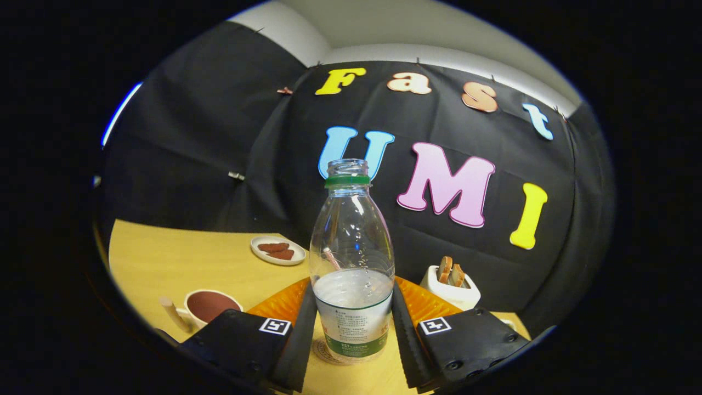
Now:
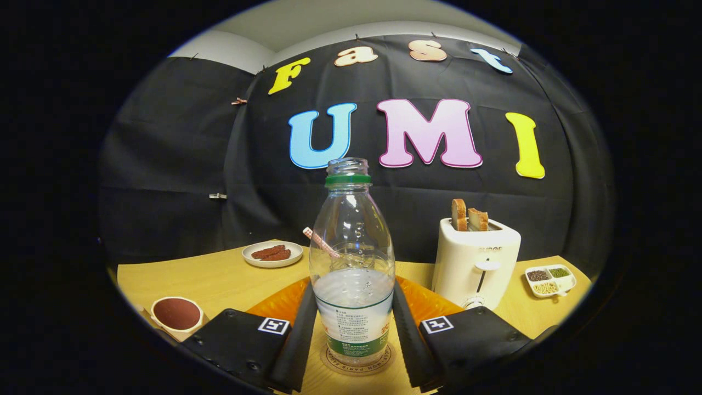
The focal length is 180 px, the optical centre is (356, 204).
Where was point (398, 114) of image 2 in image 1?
[428, 160]
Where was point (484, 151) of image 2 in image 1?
[489, 215]
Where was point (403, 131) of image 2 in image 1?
[427, 178]
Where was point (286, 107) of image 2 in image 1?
[328, 114]
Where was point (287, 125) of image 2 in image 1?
[324, 133]
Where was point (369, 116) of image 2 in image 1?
[402, 153]
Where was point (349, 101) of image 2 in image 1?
[388, 131]
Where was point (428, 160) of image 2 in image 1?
[438, 211]
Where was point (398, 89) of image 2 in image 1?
[438, 133]
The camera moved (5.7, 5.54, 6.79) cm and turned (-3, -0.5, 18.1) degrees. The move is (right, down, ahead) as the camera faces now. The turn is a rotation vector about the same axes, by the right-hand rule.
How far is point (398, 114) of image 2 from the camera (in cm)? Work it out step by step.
Match in image 1: (428, 160)
Lens distortion: too large to triangulate
Depth ≈ 53.0 cm
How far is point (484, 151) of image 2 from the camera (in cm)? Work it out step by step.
Match in image 1: (489, 215)
Lens distortion: too large to triangulate
Depth ≈ 43.6 cm
